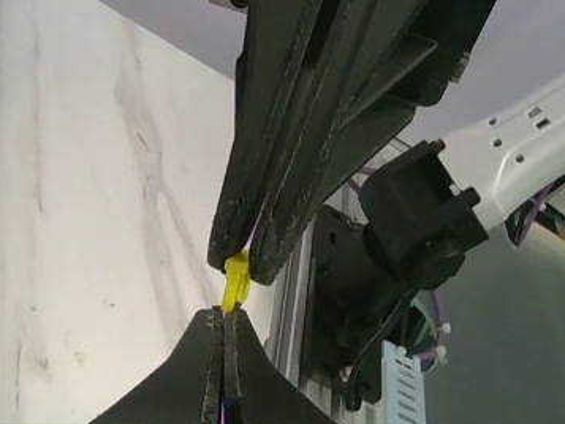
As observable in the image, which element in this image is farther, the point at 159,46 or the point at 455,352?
the point at 159,46

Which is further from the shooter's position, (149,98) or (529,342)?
(529,342)

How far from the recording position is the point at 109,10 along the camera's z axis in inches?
24.24

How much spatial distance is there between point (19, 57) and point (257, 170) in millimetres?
436

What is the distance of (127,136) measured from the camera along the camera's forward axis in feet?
1.674

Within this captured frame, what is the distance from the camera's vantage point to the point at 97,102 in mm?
517

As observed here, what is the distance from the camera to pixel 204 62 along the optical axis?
69.8cm

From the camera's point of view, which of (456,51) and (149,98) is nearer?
(456,51)

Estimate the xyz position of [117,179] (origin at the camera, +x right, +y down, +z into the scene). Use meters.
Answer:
(-0.128, -0.025, 0.472)

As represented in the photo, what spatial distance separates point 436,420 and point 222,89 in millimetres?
371

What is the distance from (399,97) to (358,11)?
0.184 feet

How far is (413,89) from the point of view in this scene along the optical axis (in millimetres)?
176

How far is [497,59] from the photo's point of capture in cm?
70.4

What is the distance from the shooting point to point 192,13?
66.0 cm

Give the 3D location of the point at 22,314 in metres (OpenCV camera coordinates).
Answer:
(-0.156, 0.061, 0.357)

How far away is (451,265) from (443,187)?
5.6cm

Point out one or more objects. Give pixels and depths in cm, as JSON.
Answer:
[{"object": "small yellow fuse", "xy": [236, 280], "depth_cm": 14.1}]

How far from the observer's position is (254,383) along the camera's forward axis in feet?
0.316
